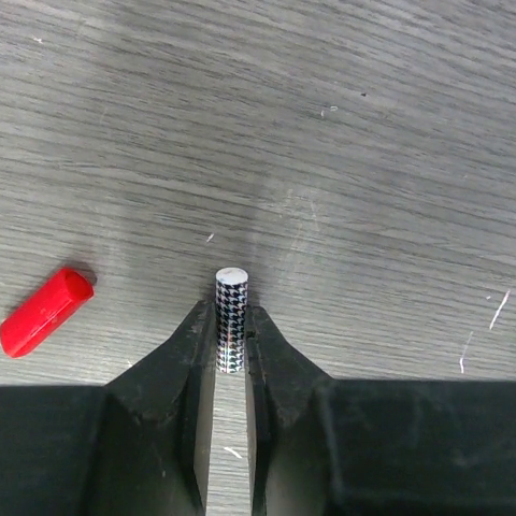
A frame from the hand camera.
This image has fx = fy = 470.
the red cap long side:
3 centimetres
viewer distance to the red cap:
13 centimetres
